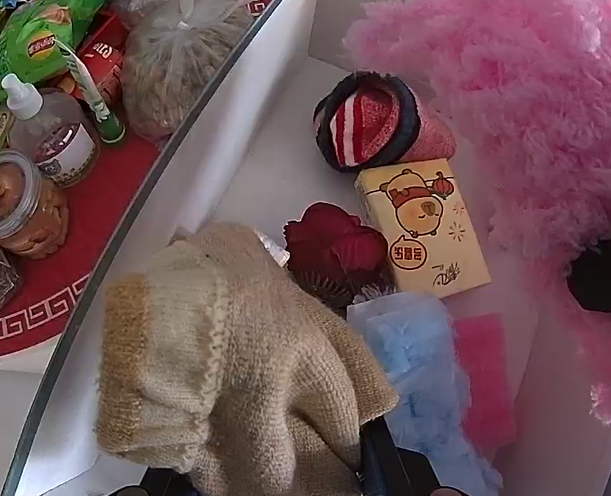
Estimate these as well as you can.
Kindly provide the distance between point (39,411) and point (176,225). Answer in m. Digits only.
0.094
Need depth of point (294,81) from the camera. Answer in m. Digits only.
0.268
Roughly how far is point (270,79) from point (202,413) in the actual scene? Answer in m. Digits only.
0.188
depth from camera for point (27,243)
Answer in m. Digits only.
0.364
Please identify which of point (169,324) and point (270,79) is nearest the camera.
point (169,324)
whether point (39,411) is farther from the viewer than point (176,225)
No
